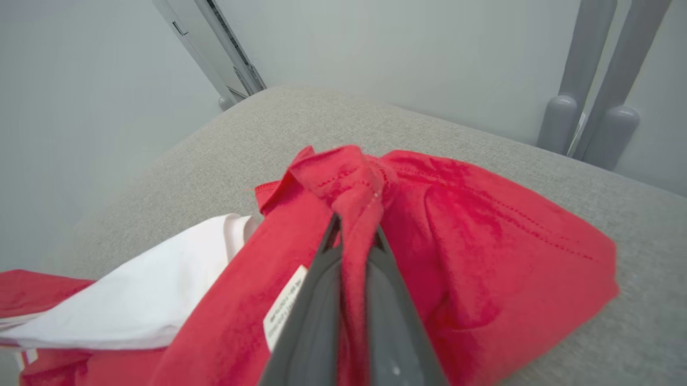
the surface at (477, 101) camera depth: 0.460 metres
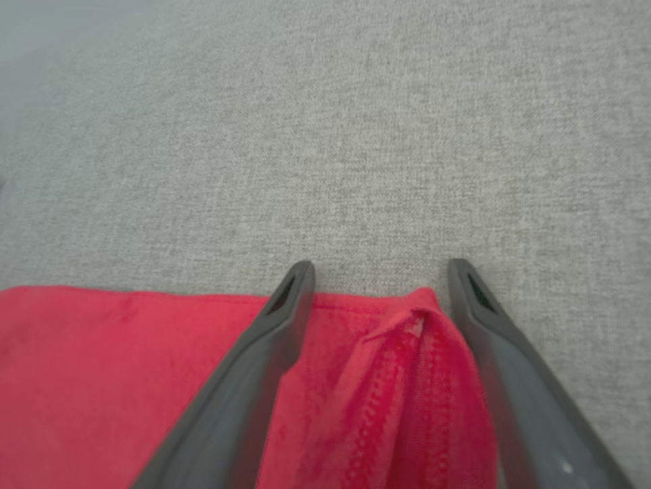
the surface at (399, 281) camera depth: 0.100 metres
